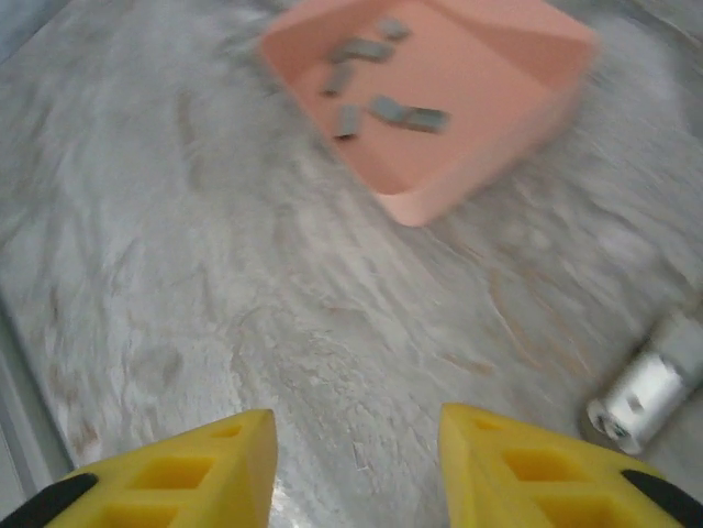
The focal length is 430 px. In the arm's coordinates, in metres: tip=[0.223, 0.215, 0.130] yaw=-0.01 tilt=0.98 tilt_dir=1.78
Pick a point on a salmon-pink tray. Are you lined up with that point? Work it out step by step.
Salmon-pink tray: pixel (501, 65)
Spot straight below the gripper: (437, 462)
Offset right in the image ≈ 0.066 m
Offset up in the image ≈ 0.220 m
Image right, in the arm's axes = (cos(yaw), sin(yaw)) = (cos(-0.01), sin(-0.01)) = (1.000, -0.010)
Image up, in the arm's axes = (-sin(yaw), cos(yaw)) = (0.010, 1.000)
Move = offset right * image right + offset up * image up = 0.066 * (1.000, -0.010) + 0.220 * (0.010, 1.000) = (0.068, 0.219) m
Target = tip + move = (0.223, 0.215) + (0.068, 0.219) = (0.291, 0.434) m
Distance to move = sqrt(0.068^2 + 0.219^2) = 0.229 m
Lined up (within 0.02 m)? 0.229 >= 0.02, so no
